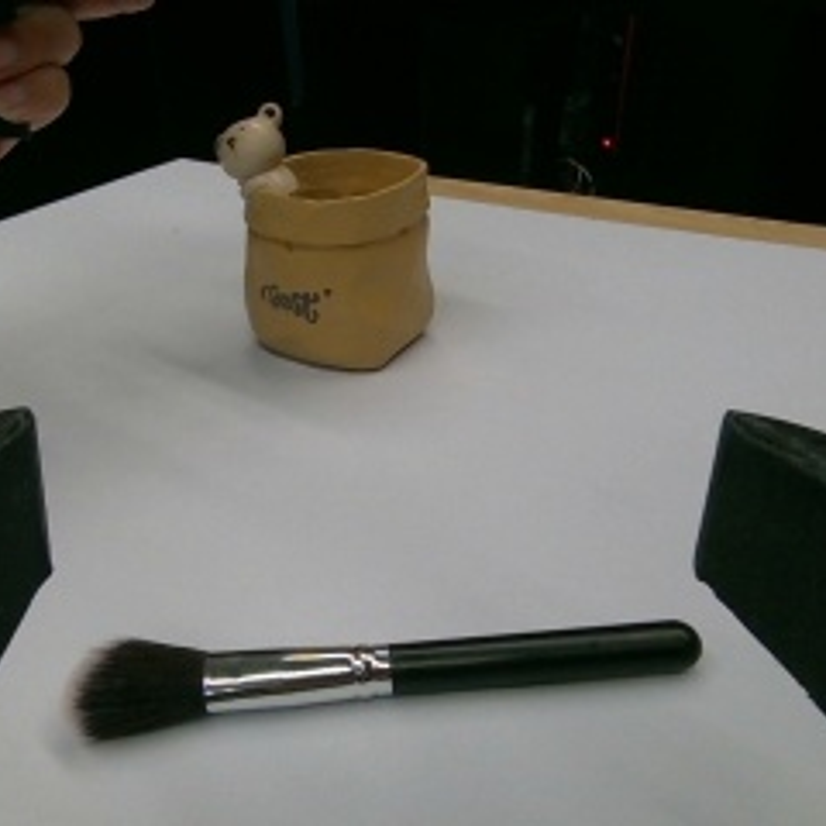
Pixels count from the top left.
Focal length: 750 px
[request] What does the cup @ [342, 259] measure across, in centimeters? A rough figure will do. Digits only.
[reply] 8
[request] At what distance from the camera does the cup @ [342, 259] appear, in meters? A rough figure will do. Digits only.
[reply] 0.30
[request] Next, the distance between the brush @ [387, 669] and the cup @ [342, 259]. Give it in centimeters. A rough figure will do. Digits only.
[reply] 17
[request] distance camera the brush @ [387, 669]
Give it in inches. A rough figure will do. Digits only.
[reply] 7
